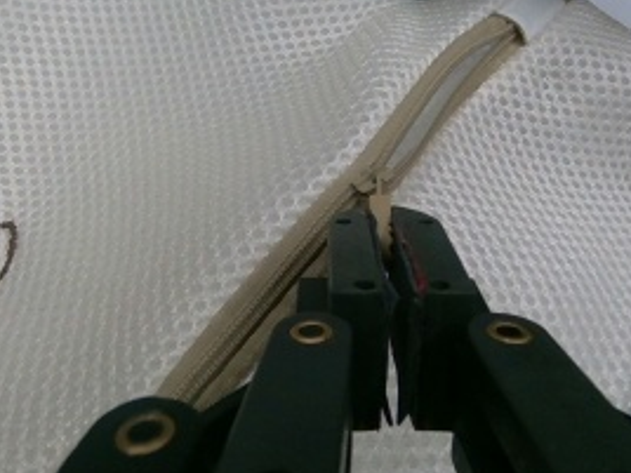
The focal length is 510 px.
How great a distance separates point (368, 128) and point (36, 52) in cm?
14.1

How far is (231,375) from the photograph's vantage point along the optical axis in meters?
0.106

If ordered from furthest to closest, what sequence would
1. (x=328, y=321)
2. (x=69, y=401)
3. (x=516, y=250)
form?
(x=516, y=250) > (x=69, y=401) > (x=328, y=321)

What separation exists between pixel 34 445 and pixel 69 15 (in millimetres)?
171

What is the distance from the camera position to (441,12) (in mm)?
179

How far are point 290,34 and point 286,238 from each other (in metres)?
0.111

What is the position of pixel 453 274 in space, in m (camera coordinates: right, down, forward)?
(0.022, 0.006, 0.082)

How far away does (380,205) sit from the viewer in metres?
0.128

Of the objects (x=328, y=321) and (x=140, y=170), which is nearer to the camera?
(x=328, y=321)

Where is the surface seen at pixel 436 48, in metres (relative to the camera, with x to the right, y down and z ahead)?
(0.041, -0.064, 0.169)

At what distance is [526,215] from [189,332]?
0.104 m

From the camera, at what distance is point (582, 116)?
0.554 ft

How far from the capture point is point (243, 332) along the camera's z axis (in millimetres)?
110

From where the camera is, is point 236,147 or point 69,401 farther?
point 236,147

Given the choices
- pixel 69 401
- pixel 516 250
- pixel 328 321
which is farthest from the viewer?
pixel 516 250

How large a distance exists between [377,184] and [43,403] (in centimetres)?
9.4

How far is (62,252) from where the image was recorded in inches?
6.43

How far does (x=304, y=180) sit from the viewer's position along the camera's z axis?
0.445ft

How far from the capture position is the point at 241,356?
10.8 cm

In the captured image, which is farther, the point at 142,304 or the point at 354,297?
the point at 142,304

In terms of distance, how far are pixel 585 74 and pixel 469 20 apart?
0.142ft

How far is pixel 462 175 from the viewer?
0.151 meters

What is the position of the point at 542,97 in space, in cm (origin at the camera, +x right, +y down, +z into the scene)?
(7.7, -4.7, 16.9)
